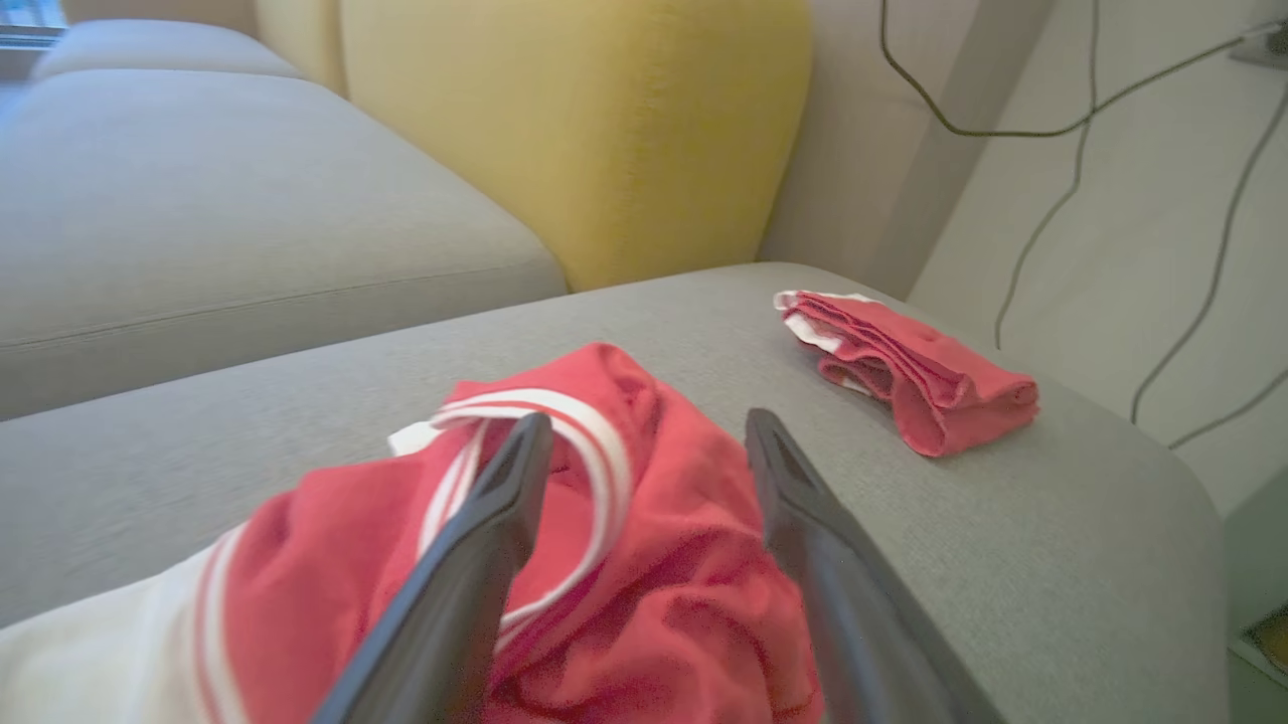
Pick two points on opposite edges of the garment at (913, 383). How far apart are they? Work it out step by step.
Actual size ≈ 17.0 cm
Opposite edges: (783, 317), (1008, 432)
Apparent size = √((1008 - 783)² + (432 - 317)²) = 253 px
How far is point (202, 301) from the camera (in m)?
0.380
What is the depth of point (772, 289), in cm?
52.2
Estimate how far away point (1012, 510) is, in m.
0.283
